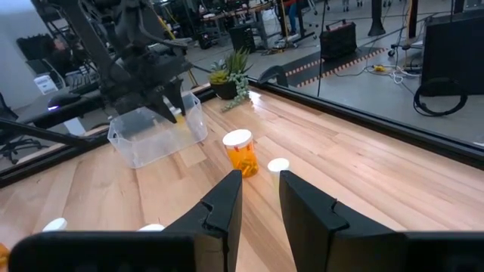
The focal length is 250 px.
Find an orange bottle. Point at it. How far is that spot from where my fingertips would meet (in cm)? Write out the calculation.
Where the fingertips would meet: pixel (264, 179), depth ≈ 10.9 cm
Orange bottle: pixel (240, 153), depth ≈ 37.3 cm
Forward = object depth − fingertip depth = 37.3 − 10.9 = 26.4 cm
Right of the fingertips ≈ -1.2 cm
Down from the fingertips ≈ 0.5 cm
Total distance = √(forward² + right² + down²) = √(26.4² + (-1.2)² + 0.5²) = 26.4 cm
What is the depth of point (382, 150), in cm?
37.0
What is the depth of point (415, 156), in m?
0.342
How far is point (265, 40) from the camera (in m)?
4.280
